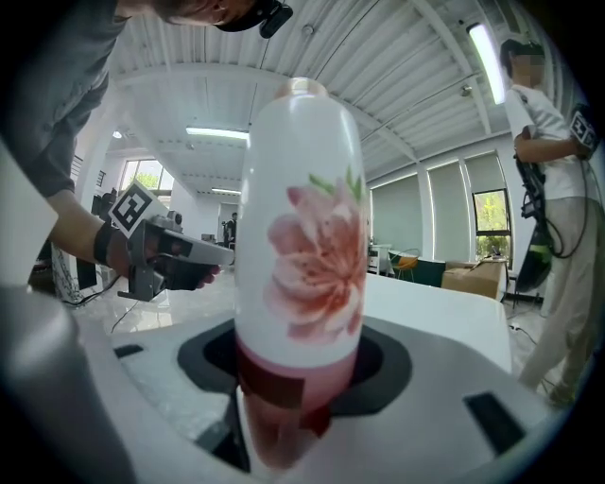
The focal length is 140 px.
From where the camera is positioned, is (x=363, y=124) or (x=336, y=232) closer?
(x=336, y=232)

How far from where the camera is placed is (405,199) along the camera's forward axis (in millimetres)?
2887

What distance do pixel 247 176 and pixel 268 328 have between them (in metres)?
0.101

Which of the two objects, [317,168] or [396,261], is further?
[396,261]

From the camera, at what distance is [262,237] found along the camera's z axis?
0.272ft

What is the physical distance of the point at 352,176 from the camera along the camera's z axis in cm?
8.8

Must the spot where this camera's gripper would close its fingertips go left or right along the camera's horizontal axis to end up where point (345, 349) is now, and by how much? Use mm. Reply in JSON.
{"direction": "right", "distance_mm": 40}

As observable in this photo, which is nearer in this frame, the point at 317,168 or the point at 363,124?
the point at 317,168

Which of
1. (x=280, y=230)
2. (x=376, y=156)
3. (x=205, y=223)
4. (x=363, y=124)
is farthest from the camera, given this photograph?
(x=205, y=223)

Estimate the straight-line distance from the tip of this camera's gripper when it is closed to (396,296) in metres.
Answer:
0.505

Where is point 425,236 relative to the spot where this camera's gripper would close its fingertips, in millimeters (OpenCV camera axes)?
(2652, -156, 2298)

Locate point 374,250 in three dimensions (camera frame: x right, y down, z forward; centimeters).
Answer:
(177.8, 19.6, 312.2)

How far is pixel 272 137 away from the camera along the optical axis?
0.274ft

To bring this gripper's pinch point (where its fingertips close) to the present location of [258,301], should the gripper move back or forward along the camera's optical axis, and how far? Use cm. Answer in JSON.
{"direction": "back", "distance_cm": 2.4}

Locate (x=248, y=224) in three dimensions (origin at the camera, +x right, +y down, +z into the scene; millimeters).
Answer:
(-32, -11, 86)

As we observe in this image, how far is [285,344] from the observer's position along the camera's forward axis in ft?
0.263

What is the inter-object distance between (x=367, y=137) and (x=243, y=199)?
2.821m

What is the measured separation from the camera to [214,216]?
17.984ft

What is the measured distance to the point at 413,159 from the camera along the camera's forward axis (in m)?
2.268

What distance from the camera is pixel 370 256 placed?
3209 millimetres

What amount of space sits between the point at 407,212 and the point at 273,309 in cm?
383.9

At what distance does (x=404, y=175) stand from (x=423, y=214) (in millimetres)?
1081

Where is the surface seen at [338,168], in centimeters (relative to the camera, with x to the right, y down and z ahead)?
(2.6, -4.8, 8.5)

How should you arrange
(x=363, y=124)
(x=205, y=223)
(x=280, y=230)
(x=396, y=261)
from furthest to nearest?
(x=205, y=223), (x=396, y=261), (x=363, y=124), (x=280, y=230)

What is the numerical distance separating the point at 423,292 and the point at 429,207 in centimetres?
306.5

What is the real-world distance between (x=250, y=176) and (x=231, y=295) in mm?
2008

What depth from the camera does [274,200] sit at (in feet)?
0.270
